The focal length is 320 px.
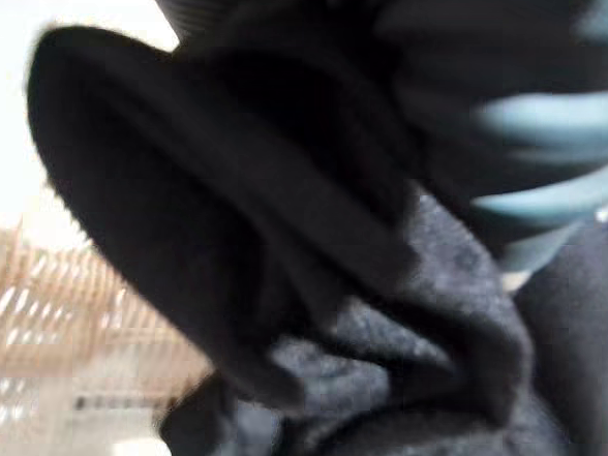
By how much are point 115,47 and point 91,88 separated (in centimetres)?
1.1

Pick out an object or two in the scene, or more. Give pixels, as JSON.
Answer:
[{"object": "black garment", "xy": [387, 373]}]

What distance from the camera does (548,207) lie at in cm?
7.3

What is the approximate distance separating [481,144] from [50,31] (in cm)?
9.2

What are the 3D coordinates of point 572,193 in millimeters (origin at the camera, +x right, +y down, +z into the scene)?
(61, -8, 73)

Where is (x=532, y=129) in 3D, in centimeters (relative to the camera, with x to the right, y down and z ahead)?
(4.3, -1.9, 6.2)

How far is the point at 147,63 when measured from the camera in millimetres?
67

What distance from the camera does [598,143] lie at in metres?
0.063

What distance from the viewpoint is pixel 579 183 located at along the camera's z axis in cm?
7.2

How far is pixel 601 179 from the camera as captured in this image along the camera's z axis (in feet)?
0.242

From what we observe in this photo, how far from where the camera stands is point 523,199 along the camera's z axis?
7.3 cm

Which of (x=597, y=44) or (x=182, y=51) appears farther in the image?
(x=182, y=51)

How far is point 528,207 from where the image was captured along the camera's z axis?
73 mm

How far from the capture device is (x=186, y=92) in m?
0.065

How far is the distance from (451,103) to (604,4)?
0.079 feet
